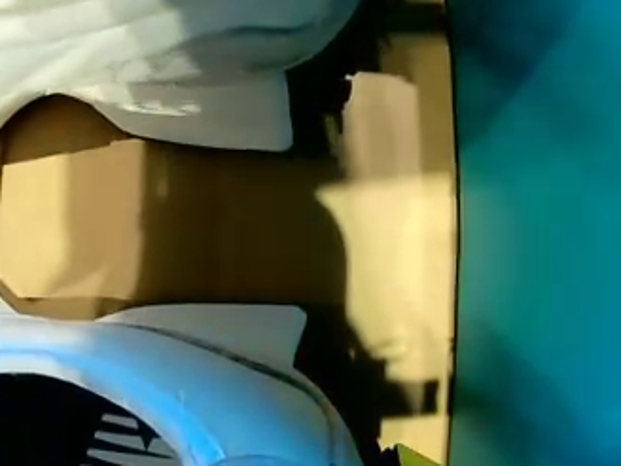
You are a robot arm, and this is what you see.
Question: I'd like to know which is nearer the camera: point (224, 171) or point (536, 116).
Answer: point (536, 116)

Question: Give me the range from the camera to point (476, 262). Give it in centimetres. No need to be exact.
Answer: about 14 cm

Question: If I'm looking through this camera, how far away is point (139, 250) in centimetres? No need to be exact.
Answer: about 15 cm

Question: When you look at this photo, can you tell me which of the two, point (445, 53) or point (212, 88), is positioned farther away from the camera that took it?
Answer: point (445, 53)

